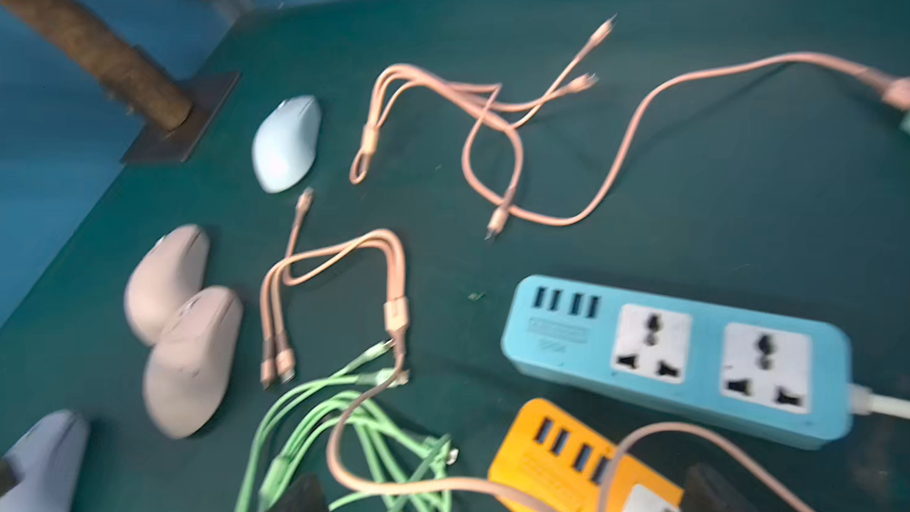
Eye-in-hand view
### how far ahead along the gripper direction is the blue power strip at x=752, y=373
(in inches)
3.6 in.

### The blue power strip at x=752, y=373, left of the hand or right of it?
Right.

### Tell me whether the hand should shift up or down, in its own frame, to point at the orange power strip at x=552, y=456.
Down.

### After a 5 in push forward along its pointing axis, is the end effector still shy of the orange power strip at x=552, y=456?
No.

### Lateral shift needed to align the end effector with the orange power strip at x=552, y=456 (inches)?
1.1 in to the right.

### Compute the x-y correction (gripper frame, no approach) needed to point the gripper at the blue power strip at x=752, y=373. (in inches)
4.7 in to the right, then 1.6 in down.

